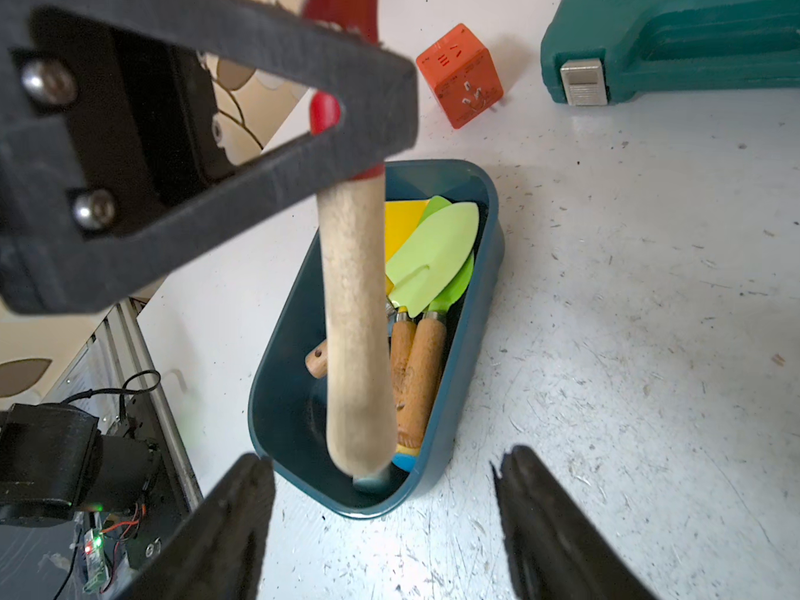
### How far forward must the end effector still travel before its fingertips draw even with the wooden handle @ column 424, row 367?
About 153 mm

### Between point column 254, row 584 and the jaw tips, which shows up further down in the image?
Point column 254, row 584

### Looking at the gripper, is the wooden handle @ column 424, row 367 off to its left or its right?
Right

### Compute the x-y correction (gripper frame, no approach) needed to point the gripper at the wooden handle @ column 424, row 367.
Right 32 mm, down 105 mm

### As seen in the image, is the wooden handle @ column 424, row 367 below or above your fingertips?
Above

